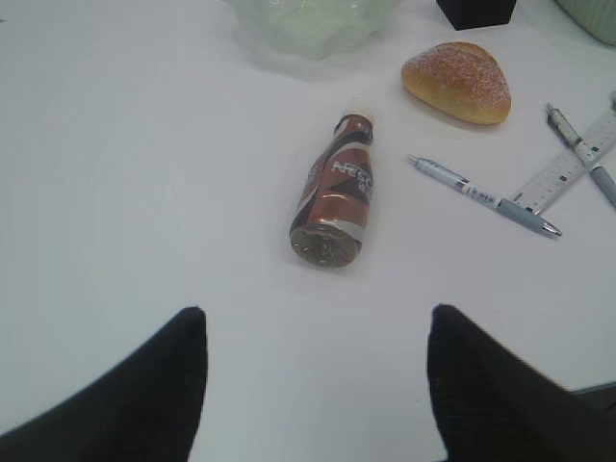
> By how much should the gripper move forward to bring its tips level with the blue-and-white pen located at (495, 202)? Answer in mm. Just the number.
300
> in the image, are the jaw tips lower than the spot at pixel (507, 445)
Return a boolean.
False
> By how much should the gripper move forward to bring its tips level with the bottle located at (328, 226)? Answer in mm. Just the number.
224
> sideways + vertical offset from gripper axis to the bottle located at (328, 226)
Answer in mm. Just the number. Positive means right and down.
[11, 61]
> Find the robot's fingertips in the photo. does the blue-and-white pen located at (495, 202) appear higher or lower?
Higher
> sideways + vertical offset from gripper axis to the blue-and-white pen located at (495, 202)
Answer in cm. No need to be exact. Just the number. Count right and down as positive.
[16, 7]
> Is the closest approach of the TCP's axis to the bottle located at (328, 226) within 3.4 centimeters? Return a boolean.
False
